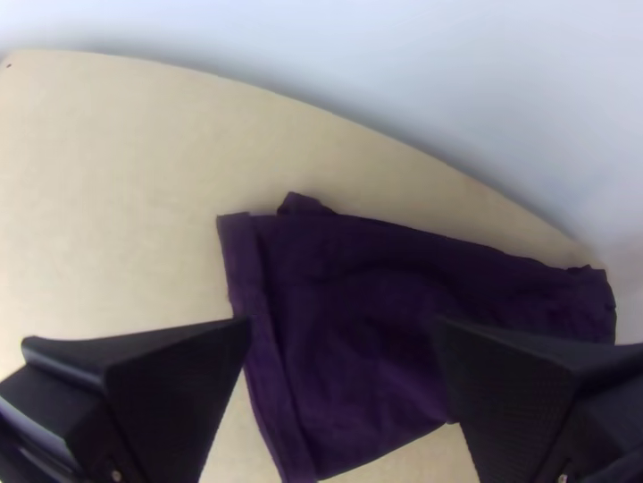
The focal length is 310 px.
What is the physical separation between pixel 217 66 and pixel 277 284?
0.324 metres

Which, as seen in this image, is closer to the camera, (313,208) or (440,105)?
(313,208)

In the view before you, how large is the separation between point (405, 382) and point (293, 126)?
0.223 m

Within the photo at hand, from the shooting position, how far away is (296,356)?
0.609 feet

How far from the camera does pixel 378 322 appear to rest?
0.661 feet

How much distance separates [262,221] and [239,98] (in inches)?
4.80

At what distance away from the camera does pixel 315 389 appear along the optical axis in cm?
18.0

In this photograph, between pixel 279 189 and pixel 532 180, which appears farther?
pixel 532 180

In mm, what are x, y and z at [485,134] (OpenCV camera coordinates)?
(256, -170, 415)

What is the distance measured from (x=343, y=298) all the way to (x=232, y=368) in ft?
0.405

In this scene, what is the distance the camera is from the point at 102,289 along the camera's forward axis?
15.5 cm

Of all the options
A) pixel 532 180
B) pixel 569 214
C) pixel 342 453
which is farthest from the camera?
pixel 569 214

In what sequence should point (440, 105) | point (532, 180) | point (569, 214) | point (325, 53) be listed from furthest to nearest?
1. point (569, 214)
2. point (532, 180)
3. point (440, 105)
4. point (325, 53)

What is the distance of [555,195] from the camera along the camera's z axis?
0.519 m

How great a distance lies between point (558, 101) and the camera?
31.6 cm

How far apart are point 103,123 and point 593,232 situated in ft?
3.444

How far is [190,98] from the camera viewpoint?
225mm

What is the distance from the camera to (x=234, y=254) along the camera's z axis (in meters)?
0.192

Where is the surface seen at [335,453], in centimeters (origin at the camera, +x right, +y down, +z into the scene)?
(0.7, 14.0, 16.9)

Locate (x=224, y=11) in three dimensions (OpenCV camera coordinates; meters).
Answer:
(-0.118, -0.270, 0.275)

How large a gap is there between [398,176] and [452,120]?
20.2cm

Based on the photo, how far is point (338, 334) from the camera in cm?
19.8

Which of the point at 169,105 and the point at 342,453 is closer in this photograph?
the point at 342,453
